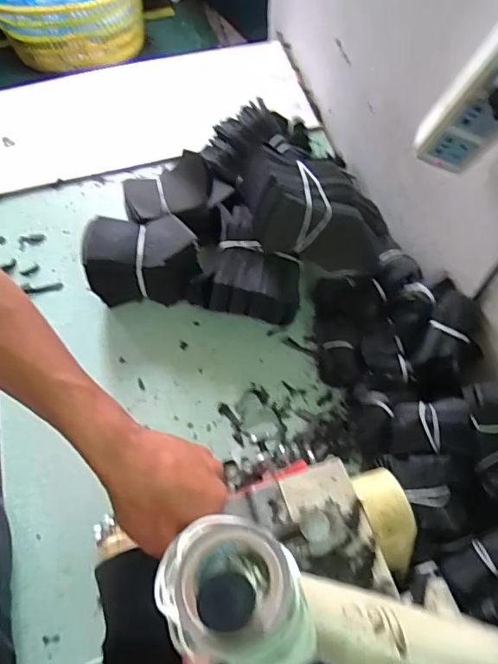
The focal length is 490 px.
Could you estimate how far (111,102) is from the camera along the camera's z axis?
84.3cm

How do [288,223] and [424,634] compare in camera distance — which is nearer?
[424,634]

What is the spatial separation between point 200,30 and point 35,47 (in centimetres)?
58.8

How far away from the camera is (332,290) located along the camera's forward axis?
24.64 inches

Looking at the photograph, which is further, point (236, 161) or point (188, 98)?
point (188, 98)

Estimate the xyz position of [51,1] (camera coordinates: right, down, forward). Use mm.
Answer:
(-627, -1049, 1563)

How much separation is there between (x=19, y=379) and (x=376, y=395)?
368mm

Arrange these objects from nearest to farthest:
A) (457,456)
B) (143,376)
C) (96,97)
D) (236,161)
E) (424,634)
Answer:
(424,634)
(457,456)
(143,376)
(236,161)
(96,97)

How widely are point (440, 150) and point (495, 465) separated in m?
0.301

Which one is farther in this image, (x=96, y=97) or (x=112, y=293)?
(x=96, y=97)

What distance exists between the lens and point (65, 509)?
53.5cm

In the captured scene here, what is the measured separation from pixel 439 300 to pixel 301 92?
455mm

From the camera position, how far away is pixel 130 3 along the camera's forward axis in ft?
5.232

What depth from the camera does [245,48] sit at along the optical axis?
841 mm

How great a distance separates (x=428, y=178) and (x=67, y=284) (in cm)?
48.0

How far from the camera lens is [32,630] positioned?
1.586ft

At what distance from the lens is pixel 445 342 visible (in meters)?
0.522

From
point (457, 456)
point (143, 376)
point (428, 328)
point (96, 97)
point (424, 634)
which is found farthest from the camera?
point (96, 97)

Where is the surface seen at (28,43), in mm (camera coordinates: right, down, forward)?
(-754, -984, 1681)

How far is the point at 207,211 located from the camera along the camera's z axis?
0.640 m

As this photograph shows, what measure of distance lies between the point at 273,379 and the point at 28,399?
1.068ft

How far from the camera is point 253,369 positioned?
60.8cm

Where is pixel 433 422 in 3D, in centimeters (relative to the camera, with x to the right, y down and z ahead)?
(18.4, 9.0, 49.1)
